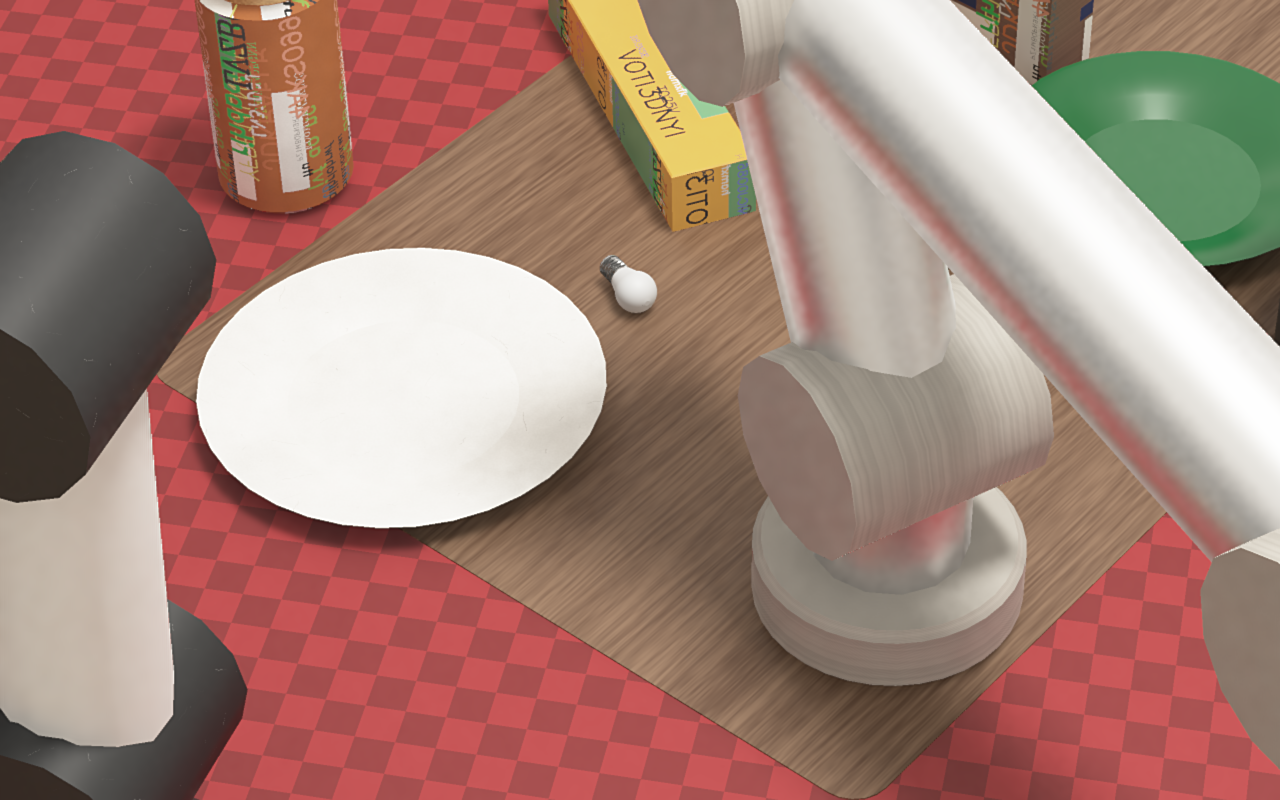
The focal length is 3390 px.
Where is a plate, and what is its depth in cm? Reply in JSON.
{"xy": [401, 387], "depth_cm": 162.7}
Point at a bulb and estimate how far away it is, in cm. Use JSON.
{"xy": [629, 285], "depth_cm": 165.6}
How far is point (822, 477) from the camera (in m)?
1.419
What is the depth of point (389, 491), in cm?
156.8
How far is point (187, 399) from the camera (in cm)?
163.1
